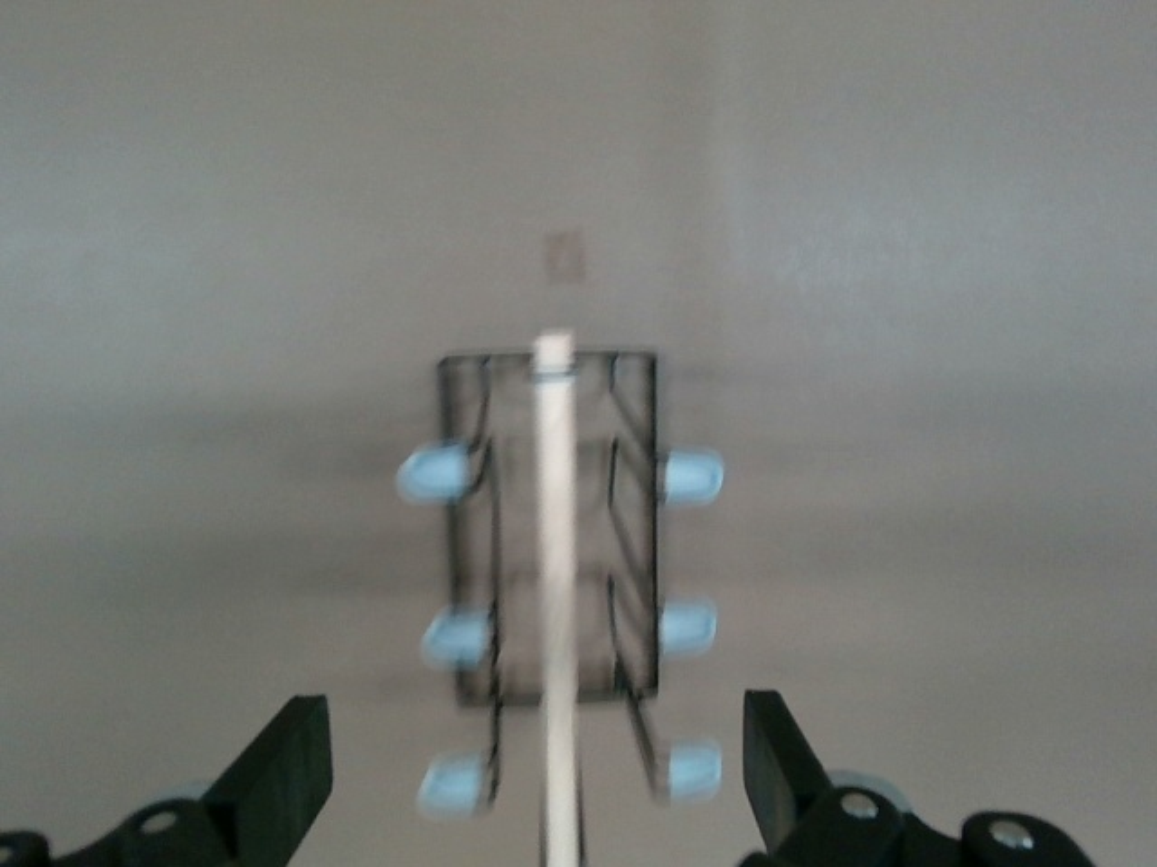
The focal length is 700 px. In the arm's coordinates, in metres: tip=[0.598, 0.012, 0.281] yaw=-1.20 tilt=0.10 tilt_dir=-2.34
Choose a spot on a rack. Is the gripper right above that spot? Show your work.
Rack: at (550, 522)
Going straight down, the gripper lands at: (545, 549)
Gap right in the image: about 0.002 m
Gap up in the image: about 0.011 m
Image right, in the arm's axes = (cos(yaw), sin(yaw)) = (cos(-1.20), sin(-1.20)) = (0.362, -0.932)
Image up, in the arm's axes = (-sin(yaw), cos(yaw)) = (0.932, 0.362)
Move = gap right * image right + gap up * image up = 0.002 * (0.362, -0.932) + 0.011 * (0.932, 0.362) = (0.011, 0.002) m
Target = tip + move = (0.598, 0.012) + (0.011, 0.002) = (0.609, 0.014) m
Length of the move = sqrt(0.011^2 + 0.002^2) = 0.011 m
Lined up (within 0.02 m)? 0.011 < 0.02, so yes
